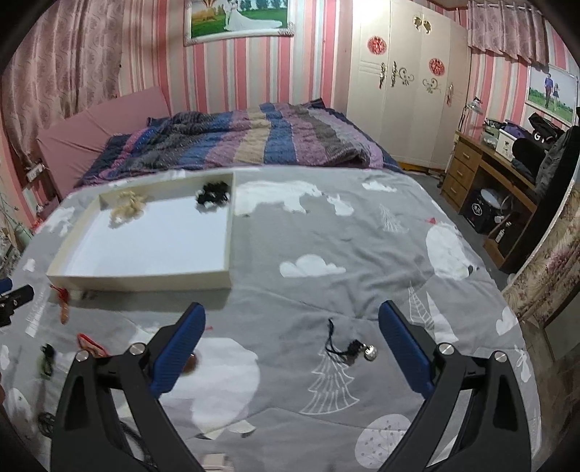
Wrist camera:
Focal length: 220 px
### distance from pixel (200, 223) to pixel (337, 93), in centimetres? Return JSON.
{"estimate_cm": 268.7}

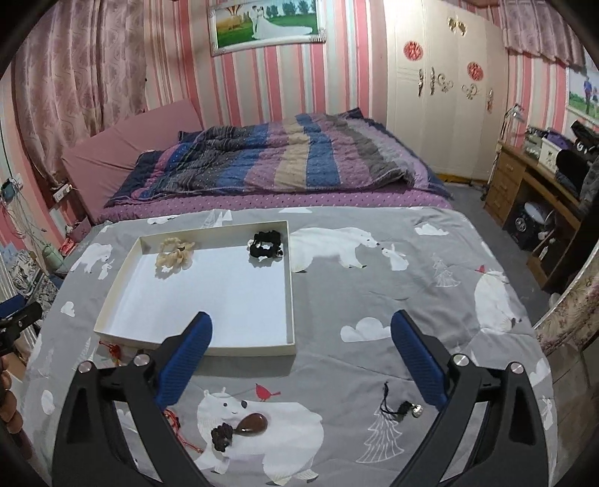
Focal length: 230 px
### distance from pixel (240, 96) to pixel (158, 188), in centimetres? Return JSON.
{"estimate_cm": 188.4}

